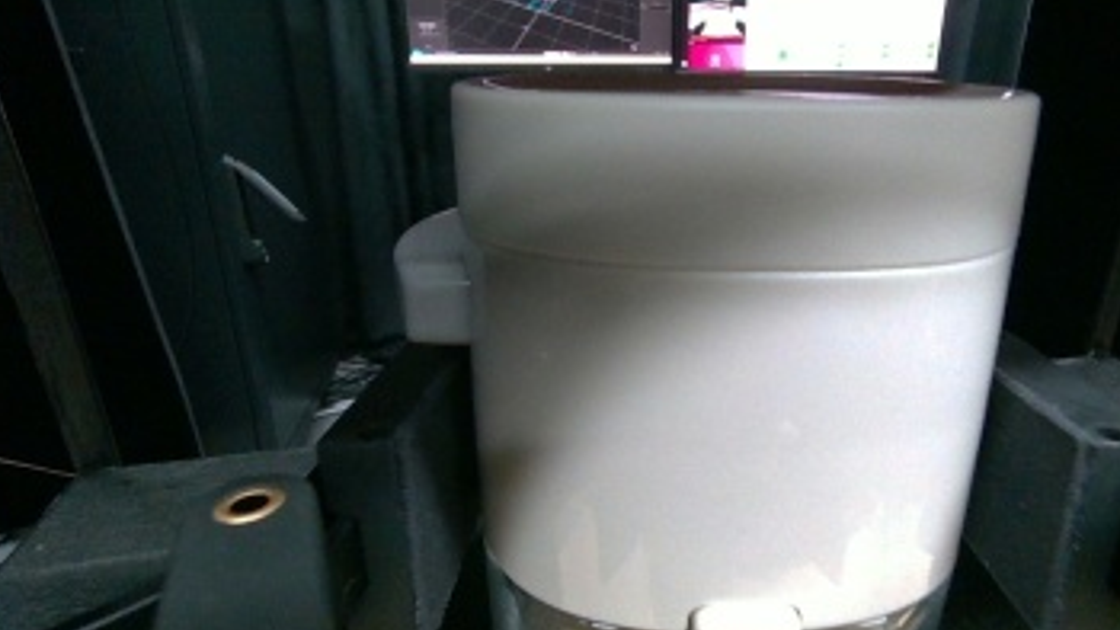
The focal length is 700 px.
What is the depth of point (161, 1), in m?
1.080
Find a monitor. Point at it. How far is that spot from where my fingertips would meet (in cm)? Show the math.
Where the fingertips would meet: at (696, 369), depth ≈ 11.4 cm
Monitor: at (516, 4), depth ≈ 154.7 cm
Ahead = object depth - fingertip depth = 154.7 - 11.4 = 143.3 cm
Right of the fingertips ≈ -27.9 cm
Down from the fingertips ≈ -72.1 cm
Straight-line distance = √(ahead² + right² + down²) = √(143.3² + (-27.9)² + (-72.1)²) = 162.8 cm
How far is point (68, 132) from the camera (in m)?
0.935
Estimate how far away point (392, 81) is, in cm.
163.9
